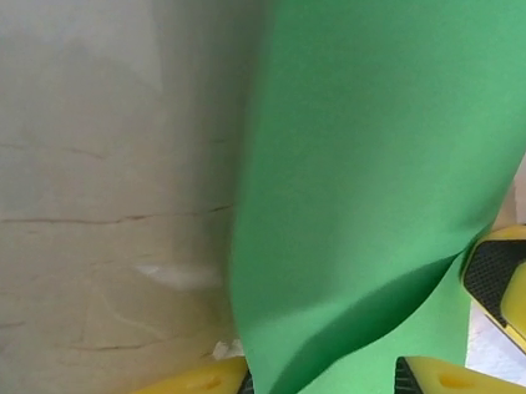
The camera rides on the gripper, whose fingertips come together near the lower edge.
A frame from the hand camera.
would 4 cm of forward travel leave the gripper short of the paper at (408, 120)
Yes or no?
no

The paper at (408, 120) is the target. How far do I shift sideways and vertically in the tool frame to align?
1.5 cm right / 4.4 cm up

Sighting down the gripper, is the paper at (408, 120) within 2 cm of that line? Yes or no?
no

